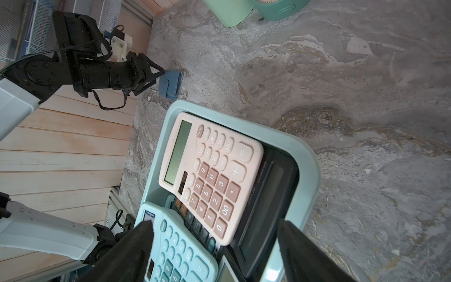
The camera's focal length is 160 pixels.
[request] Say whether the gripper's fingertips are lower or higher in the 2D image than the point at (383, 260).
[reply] higher
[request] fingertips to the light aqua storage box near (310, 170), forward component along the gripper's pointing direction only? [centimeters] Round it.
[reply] about 3 centimeters
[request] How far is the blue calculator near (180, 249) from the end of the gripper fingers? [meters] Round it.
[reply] about 0.15 meters
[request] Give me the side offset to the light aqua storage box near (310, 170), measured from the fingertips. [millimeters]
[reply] right: 70 millimeters
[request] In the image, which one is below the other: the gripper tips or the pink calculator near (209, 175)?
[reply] the gripper tips
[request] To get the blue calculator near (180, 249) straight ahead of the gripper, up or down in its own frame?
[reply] down
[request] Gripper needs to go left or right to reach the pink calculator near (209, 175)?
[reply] left
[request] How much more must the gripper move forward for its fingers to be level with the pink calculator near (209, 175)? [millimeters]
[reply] about 98 millimeters
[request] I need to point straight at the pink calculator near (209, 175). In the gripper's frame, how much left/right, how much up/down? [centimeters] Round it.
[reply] left: 1 centimeter, down: 4 centimeters
